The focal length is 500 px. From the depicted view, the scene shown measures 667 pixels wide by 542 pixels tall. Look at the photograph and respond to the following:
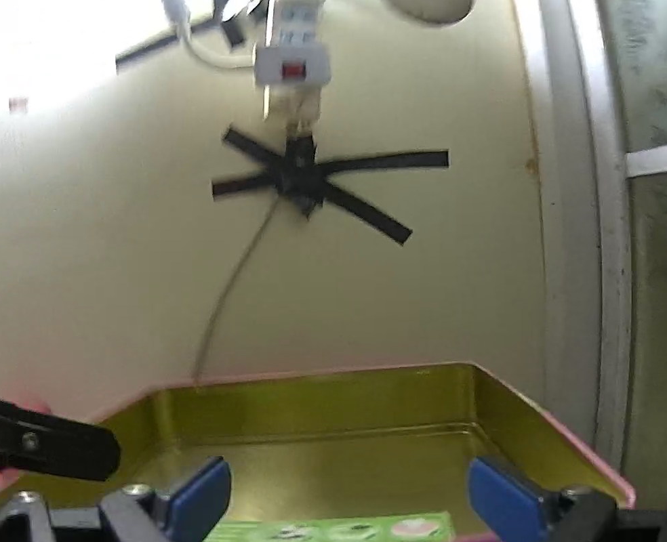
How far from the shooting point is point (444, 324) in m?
0.487

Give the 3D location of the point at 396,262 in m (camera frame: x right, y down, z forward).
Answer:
(0.060, -0.009, 0.483)

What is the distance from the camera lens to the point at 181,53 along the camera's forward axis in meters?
0.463

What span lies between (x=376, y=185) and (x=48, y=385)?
39.1 centimetres

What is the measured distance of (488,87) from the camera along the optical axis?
1.603ft

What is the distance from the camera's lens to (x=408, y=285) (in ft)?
1.589

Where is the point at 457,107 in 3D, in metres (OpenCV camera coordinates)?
(0.124, -0.170, 0.486)

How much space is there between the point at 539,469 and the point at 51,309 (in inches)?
18.17

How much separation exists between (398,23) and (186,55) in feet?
0.711

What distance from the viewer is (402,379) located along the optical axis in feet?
1.401

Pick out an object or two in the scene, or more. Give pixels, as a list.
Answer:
- box (331, 535)

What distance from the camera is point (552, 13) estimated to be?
445 millimetres

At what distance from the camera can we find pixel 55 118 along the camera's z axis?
0.452 m

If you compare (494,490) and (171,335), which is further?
(171,335)

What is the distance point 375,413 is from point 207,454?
15.4 centimetres

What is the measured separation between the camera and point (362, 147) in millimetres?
479

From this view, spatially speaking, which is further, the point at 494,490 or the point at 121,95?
the point at 121,95

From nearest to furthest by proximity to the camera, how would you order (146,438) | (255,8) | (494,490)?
(494,490) < (146,438) < (255,8)
